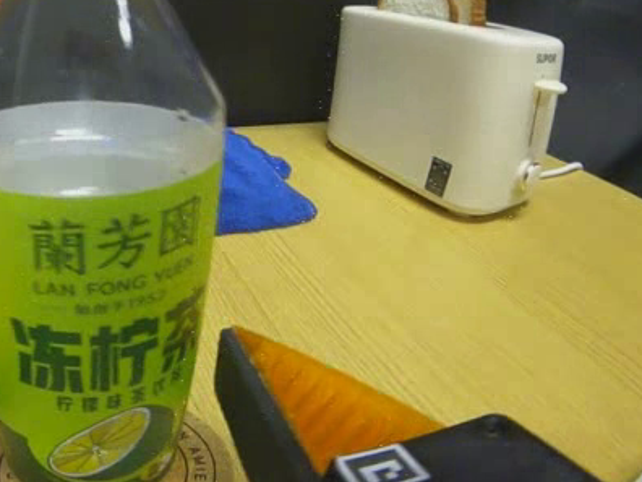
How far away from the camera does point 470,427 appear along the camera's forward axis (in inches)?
4.02

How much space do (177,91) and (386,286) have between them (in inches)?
9.39

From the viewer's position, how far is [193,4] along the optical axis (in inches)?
15.47

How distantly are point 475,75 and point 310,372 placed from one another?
28.2 cm

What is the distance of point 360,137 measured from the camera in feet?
1.456

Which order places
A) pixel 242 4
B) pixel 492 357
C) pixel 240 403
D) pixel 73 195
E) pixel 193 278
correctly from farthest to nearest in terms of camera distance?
pixel 242 4
pixel 492 357
pixel 240 403
pixel 193 278
pixel 73 195

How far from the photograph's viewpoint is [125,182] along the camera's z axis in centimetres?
7.4

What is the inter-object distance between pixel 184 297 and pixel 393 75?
1.152ft

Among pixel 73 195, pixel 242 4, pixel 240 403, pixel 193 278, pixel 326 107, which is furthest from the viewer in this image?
pixel 326 107

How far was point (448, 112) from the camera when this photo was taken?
0.363 meters

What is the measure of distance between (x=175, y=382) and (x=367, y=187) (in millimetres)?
329

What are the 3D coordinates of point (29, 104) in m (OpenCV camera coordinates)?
(-0.044, -0.023, 0.066)

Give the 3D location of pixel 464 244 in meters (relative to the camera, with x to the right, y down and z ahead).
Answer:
(0.104, 0.007, 0.360)

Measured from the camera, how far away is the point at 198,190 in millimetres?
86

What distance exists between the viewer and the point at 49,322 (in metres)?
0.081

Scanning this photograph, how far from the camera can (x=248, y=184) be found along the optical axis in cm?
36.6

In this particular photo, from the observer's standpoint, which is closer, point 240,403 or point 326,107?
point 240,403

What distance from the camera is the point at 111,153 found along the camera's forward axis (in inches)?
2.83

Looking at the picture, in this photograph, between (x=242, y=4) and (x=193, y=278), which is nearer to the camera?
(x=193, y=278)

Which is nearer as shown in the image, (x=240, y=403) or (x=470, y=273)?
(x=240, y=403)

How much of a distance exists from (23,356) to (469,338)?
23.2 cm

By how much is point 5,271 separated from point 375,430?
3.42 inches

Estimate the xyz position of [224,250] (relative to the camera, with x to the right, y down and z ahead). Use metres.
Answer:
(-0.057, 0.006, 0.306)
